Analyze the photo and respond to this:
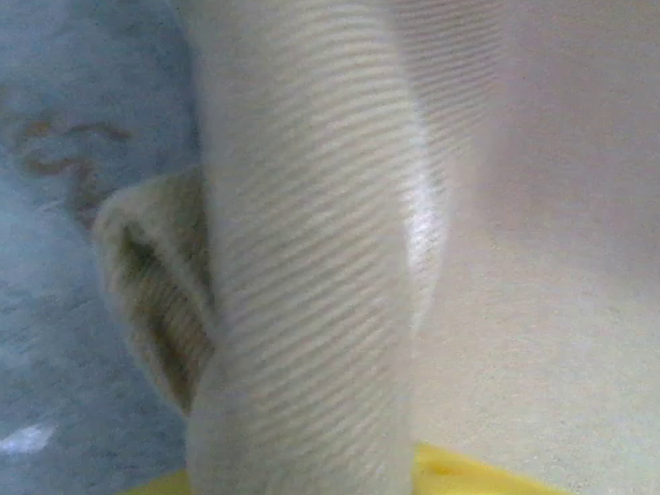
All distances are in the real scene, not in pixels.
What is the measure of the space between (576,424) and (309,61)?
0.520ft

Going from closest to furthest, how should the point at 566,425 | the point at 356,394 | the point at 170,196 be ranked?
the point at 356,394 < the point at 170,196 < the point at 566,425

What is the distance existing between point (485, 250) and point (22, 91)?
117 mm

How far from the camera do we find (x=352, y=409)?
0.195 ft

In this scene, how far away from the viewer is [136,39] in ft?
0.35

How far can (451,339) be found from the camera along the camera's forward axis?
14.8 cm

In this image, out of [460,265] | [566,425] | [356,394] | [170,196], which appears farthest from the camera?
[566,425]

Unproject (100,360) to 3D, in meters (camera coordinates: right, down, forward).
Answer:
(-0.050, 0.025, 0.113)

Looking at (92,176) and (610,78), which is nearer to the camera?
(92,176)

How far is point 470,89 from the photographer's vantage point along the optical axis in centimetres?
13.7

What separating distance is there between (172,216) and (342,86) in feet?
0.12

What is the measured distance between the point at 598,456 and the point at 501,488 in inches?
5.53

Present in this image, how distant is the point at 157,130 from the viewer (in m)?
0.11

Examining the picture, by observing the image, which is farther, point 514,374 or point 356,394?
point 514,374

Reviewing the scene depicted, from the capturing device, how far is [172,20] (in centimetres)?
11.0

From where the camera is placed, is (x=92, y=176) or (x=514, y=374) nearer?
(x=92, y=176)

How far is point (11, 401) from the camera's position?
4.15 inches

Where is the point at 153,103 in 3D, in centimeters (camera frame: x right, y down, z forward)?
(-3.7, -3.0, 11.1)

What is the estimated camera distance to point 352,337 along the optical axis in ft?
0.20

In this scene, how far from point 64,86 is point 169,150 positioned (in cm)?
2.3

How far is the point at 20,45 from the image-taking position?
9.7cm

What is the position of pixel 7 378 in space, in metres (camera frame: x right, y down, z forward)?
(-0.066, 0.027, 0.104)
